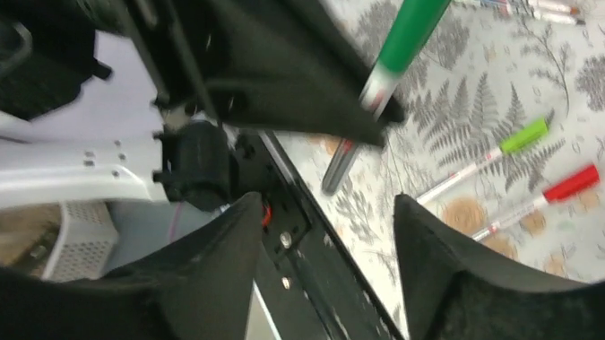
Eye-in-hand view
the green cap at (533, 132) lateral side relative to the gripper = right
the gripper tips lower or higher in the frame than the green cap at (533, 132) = lower
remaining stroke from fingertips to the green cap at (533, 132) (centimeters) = 14
